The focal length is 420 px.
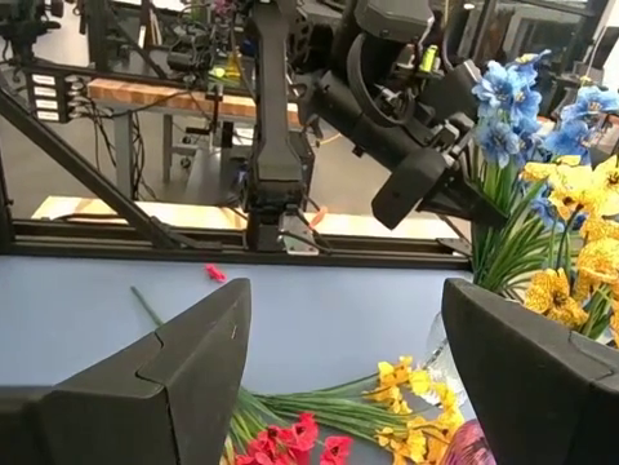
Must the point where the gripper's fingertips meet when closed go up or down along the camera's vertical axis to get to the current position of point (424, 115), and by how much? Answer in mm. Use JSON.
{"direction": "up", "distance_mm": 111}

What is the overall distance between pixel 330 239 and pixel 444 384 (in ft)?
1.10

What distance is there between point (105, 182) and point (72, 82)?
1.30m

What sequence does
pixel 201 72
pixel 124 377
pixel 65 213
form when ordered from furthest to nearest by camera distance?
pixel 201 72 > pixel 65 213 > pixel 124 377

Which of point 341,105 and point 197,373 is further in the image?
point 341,105

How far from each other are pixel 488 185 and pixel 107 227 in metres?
0.54

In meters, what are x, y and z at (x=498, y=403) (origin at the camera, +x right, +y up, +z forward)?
(0.037, -0.033, 0.081)

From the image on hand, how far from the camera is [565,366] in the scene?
6.2cm

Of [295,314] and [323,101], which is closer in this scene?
[323,101]

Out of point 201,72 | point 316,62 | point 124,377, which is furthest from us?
point 201,72

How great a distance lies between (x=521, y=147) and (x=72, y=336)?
1.579 feet

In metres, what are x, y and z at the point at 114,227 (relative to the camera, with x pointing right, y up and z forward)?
(-0.294, 0.007, 0.634)

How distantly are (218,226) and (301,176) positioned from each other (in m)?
0.21

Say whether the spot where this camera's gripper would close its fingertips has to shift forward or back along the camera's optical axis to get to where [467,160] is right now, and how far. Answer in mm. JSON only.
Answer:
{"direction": "forward", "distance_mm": 224}

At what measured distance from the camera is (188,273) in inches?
23.58

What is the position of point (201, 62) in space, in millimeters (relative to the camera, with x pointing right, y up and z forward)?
(-396, 626, 1541)

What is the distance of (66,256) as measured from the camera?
58.8 cm

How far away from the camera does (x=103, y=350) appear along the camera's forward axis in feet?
1.50

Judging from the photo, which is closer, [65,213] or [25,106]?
[25,106]

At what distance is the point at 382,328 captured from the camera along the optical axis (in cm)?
55.9

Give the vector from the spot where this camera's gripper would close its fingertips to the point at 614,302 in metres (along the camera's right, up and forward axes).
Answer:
(0.119, -0.013, 0.067)

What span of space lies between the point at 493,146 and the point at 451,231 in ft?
1.77

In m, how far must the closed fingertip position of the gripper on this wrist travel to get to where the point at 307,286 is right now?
0.51

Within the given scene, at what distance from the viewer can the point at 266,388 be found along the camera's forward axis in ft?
1.46

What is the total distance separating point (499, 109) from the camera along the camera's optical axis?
11.92 inches

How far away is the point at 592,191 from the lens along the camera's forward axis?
223mm

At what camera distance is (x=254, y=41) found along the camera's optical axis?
581 mm
